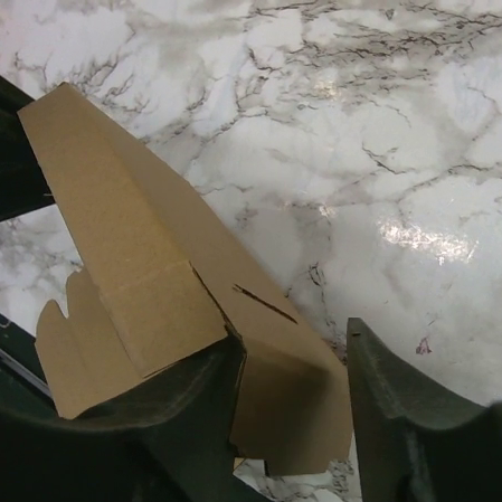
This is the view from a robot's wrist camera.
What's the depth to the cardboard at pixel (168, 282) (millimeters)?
114
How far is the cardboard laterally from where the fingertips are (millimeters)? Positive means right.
-32
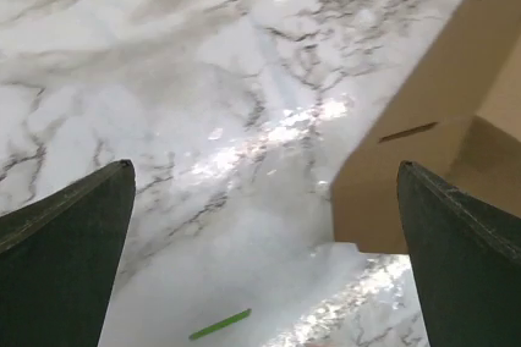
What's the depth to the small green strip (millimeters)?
209
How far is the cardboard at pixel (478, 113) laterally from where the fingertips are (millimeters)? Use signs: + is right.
81
